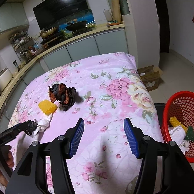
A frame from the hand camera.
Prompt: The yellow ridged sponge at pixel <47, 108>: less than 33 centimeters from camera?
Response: Yes.

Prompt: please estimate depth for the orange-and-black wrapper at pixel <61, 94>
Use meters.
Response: 0.246 meters or so.

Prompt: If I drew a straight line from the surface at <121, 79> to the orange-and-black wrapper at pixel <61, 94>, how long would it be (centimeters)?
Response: It comes to 18.0 centimeters.

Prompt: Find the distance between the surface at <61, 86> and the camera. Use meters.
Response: Maybe 0.246 meters.

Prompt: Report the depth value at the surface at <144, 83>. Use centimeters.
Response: Its depth is about 92.6 centimeters.

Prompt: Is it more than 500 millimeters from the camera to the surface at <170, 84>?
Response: Yes.

